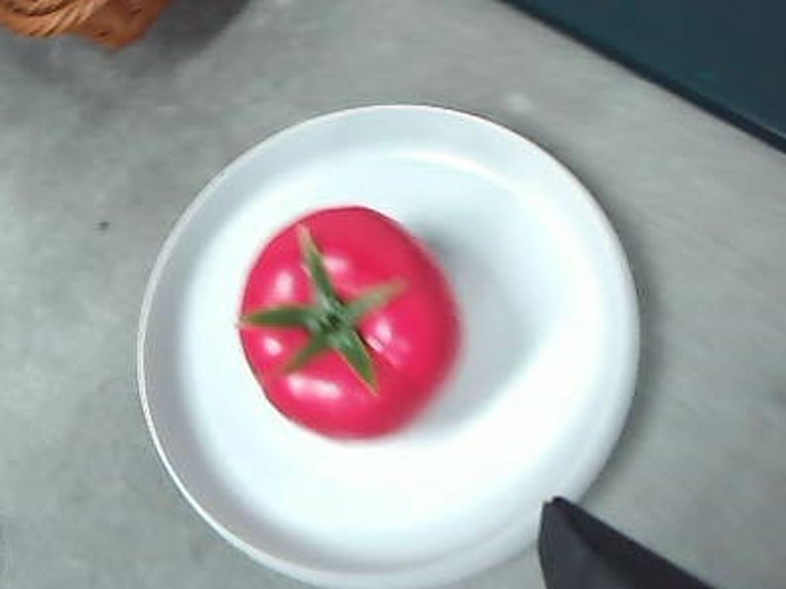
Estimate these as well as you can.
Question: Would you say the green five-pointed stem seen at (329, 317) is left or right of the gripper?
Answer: right

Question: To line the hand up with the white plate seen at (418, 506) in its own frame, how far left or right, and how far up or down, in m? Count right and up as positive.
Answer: [0.053, -0.109]

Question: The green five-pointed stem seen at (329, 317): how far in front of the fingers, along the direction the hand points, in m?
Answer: 0.166

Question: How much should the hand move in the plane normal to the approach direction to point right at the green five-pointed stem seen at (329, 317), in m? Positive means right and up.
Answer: [0.019, -0.034]

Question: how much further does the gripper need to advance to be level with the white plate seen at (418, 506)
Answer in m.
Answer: 0.170

